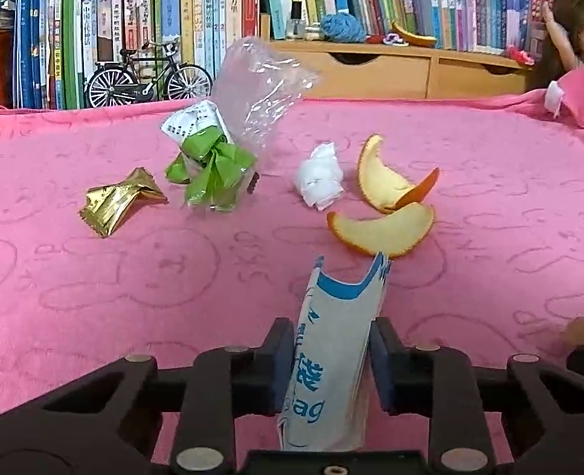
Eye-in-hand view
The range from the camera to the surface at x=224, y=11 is 569mm.
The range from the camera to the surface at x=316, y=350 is 135mm.
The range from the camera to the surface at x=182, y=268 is 256mm.
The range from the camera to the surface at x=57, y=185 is 353mm.
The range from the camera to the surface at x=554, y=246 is 281mm.
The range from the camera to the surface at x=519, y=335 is 205mm.
